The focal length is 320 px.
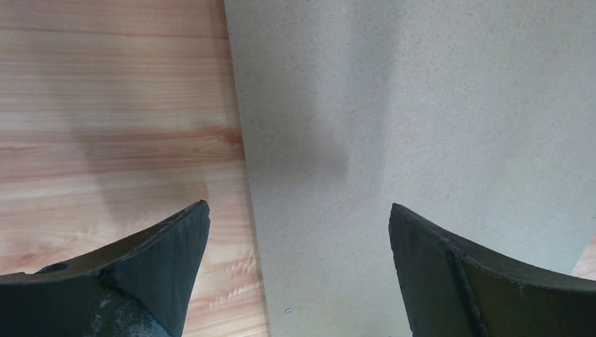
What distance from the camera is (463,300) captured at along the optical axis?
3.19 inches

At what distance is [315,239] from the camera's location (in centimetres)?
19.1

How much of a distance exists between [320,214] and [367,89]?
74 millimetres

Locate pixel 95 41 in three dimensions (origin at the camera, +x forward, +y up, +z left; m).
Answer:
(0.114, 0.046, 0.073)

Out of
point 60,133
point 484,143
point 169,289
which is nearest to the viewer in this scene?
point 169,289

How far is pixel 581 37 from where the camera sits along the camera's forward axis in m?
0.174

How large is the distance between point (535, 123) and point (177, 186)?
216 millimetres

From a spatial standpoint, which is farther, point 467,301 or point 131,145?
point 131,145

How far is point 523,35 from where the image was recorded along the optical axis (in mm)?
163

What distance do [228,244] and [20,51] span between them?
120 mm

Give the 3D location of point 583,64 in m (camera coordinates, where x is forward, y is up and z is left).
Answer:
(0.184, 0.062, -0.169)

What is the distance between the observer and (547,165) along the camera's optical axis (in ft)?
0.717

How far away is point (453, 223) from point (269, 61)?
6.75 inches

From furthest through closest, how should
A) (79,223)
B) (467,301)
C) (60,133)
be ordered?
(79,223), (60,133), (467,301)

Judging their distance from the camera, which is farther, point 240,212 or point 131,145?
point 240,212

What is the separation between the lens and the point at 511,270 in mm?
75

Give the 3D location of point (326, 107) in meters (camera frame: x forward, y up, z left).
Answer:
(0.152, 0.029, -0.014)

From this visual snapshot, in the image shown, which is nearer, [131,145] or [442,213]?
[131,145]

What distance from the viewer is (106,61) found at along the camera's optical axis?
4.63 inches

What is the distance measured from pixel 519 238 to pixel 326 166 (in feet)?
0.643

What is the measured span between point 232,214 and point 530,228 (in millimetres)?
242

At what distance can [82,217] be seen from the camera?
0.144 meters

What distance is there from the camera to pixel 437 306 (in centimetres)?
9.6
